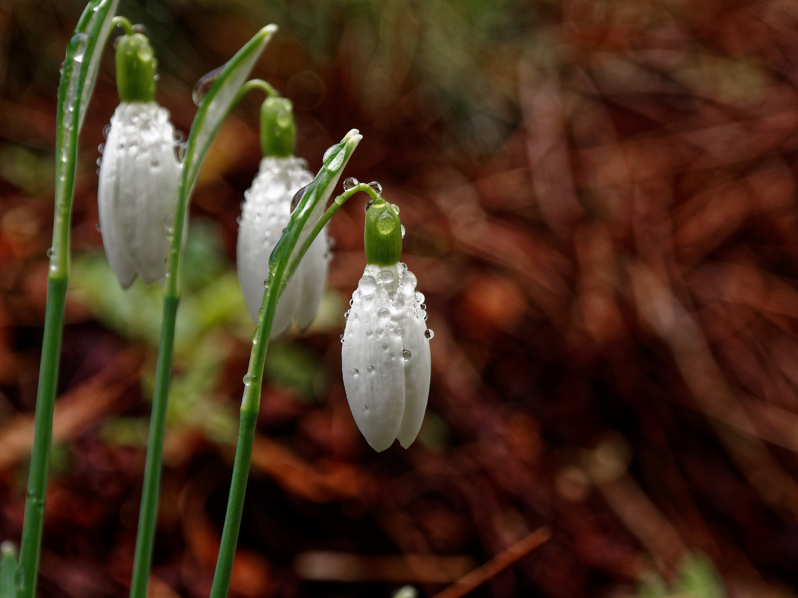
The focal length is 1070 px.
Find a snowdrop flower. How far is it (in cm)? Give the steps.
Position in the image: (138, 171)
Endpoints: (126, 286), (138, 35)
Apparent span = √((138 − 126)² + (286 − 35)²) = 251 px
True span ≈ 2.9 cm
Distance from the camera = focal length × true span / apparent span = 1070 × 2.9 / 251 = 12.4 cm
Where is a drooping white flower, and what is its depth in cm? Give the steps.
Position in the image: (387, 356)
Endpoints: (385, 266), (387, 447)
Apparent span = √((387 − 385)² + (447 − 266)²) = 181 px
True span ≈ 1.9 cm
Distance from the camera = focal length × true span / apparent span = 1070 × 1.9 / 181 = 11.2 cm
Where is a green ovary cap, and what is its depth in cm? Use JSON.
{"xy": [135, 68], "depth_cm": 12.4}
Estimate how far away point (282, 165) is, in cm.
13.0
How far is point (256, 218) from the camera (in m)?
0.128
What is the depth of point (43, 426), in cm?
11.7
